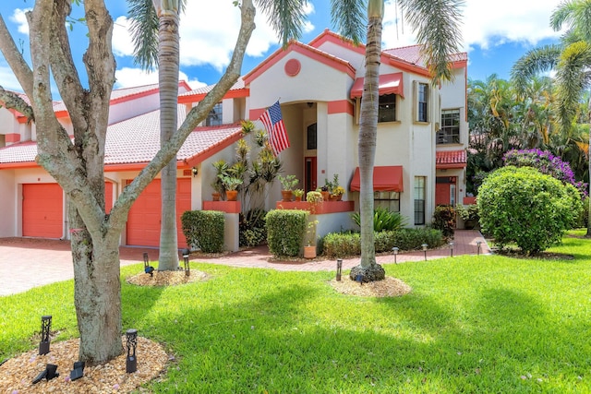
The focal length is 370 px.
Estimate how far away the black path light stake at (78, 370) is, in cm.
417.0
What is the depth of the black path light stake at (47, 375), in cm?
419.1
